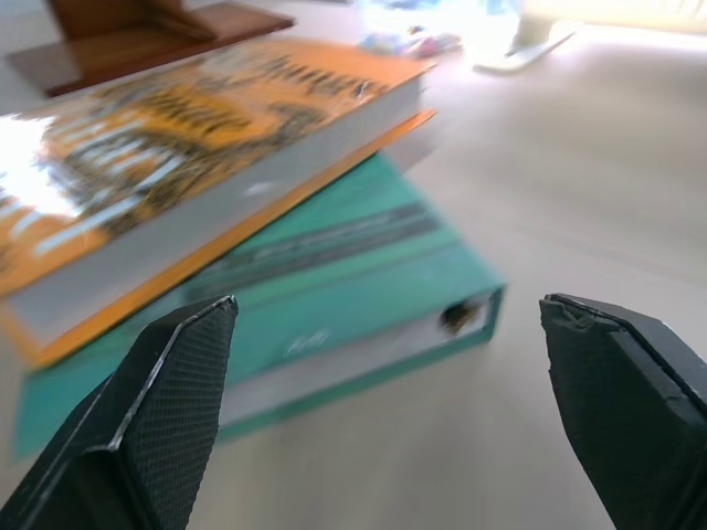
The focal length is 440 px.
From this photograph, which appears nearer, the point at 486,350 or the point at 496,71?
the point at 486,350

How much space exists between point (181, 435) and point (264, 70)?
24.4 centimetres

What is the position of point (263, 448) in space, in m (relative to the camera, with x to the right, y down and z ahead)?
(-0.027, 0.059, 0.139)

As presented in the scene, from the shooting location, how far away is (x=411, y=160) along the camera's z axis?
275 millimetres

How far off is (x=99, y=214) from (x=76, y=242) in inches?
0.62

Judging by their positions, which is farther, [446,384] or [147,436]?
[446,384]

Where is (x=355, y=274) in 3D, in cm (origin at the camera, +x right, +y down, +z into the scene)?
(0.3, 0.3, 16.8)

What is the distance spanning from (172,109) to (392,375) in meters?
0.17

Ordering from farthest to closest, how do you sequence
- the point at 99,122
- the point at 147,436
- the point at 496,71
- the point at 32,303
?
the point at 496,71 > the point at 99,122 > the point at 32,303 > the point at 147,436

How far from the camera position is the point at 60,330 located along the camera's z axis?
144 millimetres

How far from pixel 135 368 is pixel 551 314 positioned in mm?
82

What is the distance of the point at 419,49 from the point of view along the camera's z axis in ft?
1.32

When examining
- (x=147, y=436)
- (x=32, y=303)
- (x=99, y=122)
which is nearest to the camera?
(x=147, y=436)

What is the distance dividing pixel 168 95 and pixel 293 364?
0.18m

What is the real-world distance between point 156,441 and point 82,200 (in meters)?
0.13

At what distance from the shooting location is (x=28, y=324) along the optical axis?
5.38 inches

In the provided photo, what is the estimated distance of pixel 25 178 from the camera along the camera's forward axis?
0.18m

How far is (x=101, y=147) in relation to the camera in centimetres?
19.8

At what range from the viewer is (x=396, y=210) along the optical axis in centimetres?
19.9

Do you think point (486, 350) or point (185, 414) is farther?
point (486, 350)

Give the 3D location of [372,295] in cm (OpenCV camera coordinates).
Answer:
(0.9, 1.1, 15.8)

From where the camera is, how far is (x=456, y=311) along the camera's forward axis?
0.15 metres

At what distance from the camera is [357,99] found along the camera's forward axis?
21.7cm
